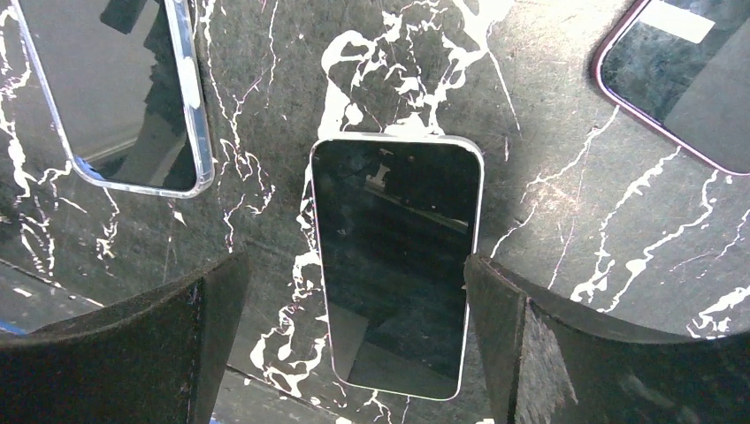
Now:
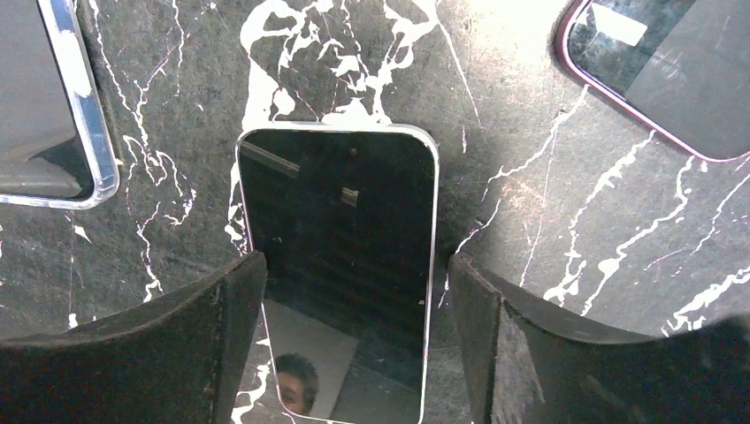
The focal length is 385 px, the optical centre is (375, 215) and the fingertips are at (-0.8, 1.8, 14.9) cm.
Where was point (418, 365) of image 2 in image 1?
[459, 343]
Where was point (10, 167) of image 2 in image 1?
[131, 160]
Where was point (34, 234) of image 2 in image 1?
[143, 217]
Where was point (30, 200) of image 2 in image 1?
[144, 189]
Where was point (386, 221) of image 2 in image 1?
[435, 217]
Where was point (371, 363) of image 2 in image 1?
[417, 339]
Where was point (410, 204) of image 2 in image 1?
[458, 204]
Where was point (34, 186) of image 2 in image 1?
[147, 178]
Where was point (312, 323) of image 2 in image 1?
[366, 303]
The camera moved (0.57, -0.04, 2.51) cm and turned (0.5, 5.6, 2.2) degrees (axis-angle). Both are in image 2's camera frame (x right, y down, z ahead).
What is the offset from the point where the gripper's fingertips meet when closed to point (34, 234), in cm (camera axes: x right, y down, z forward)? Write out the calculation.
Match in image 1: (143, 217)
Lens distortion: small
Without the rotation = (143, 217) rotated by (-0.5, -5.6, -2.2) degrees = (89, 231)
Disparity in x = 89 - 34 = 55 px
Pixels from centre = 89 - 375 = -286 px
Depth = (focal length · move right - pixels from centre · move ahead) / disparity = (385 · 0.57 - (-286) · 2.51) / 55 = (219.45 - (-717.86)) / 55 = 937.31 / 55 = 17.0 cm
Right of the camera ≈ -15.3 cm
Down from the camera ≈ 0.8 cm
Offset = (right, down, depth) - fingertips = (-15.3, 0.8, 17.0) - (-0.8, 1.8, 14.9) = (-14.5, -1.0, 2.1) cm
Between the fingers? no
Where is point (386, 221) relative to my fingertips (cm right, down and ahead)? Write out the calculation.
Match in image 1: (435, 217)
Lens distortion: small
Without the rotation = (435, 217) rotated by (-0.5, -5.6, -2.2) degrees = (397, 219)
Disparity in x = 397 - 386 = 11 px
Pixels from centre = 397 - 375 = 22 px
Depth = (focal length · move right - pixels from centre · move ahead) / disparity = (385 · 0.57 - 22 · 2.51) / 11 = (219.45 - 55.22) / 11 = 164.23 / 11 = 14.9 cm
Right of the camera = (x - centre x) · depth / focal length = (386 - 375) · 14.9 / 385 = 0.4 cm
Down from the camera = (y - centre y) · depth / focal length = (221 - 215) · 14.9 / 385 = 0.2 cm
Offset = (right, down, depth) - fingertips = (0.4, 0.2, 14.9) - (-0.8, 1.8, 14.9) = (1.2, -1.6, 0.0) cm
Between the fingers? maybe
